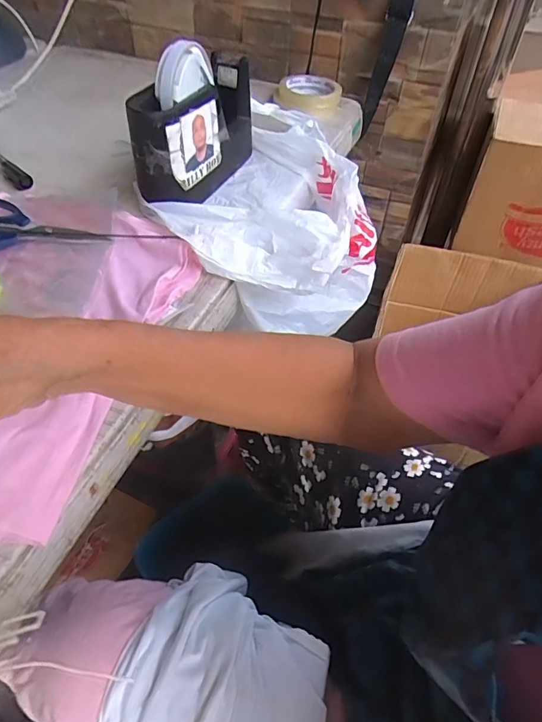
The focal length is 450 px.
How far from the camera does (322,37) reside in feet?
2.495

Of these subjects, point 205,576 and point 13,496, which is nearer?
point 13,496

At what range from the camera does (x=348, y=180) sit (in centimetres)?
46.4

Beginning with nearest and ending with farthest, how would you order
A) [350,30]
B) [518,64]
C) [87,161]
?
[87,161], [350,30], [518,64]

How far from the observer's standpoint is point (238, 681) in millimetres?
312

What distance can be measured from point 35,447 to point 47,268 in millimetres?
188

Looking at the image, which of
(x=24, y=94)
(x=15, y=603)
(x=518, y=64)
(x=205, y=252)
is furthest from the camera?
(x=518, y=64)

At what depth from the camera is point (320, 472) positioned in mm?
461

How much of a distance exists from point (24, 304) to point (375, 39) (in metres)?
0.695

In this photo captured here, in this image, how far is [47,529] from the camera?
26.4cm

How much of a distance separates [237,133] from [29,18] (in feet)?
2.814

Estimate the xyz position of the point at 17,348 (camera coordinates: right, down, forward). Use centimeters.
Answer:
(-10.3, -0.5, 18.2)

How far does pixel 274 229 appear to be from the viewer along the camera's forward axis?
0.428 meters

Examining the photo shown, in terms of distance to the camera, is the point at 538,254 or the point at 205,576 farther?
the point at 538,254

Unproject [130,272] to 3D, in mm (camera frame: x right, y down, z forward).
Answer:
(-129, -81, 411)

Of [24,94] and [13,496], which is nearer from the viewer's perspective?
[13,496]

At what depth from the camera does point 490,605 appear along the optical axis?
0.180 m

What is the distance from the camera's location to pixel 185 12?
0.849 m

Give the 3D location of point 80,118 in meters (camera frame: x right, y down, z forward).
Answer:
(-0.276, -0.352, 0.651)

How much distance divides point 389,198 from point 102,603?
0.818 metres

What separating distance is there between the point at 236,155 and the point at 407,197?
0.454m

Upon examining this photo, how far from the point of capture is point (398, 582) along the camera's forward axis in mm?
346

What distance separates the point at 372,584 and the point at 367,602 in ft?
0.048
